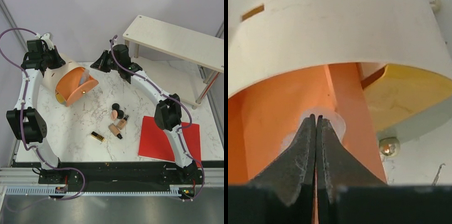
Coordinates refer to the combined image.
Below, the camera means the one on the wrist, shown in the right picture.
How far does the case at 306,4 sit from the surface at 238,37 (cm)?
approx. 5.5 cm

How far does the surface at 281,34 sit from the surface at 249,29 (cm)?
approx. 3.0 cm

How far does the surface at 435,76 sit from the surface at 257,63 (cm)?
approx. 12.7 cm

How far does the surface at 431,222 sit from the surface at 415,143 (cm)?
approx. 37.8 cm

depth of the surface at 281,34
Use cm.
approx. 20.8 cm

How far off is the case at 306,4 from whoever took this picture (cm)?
approx. 21.3 cm

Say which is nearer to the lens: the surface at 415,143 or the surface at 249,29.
the surface at 249,29

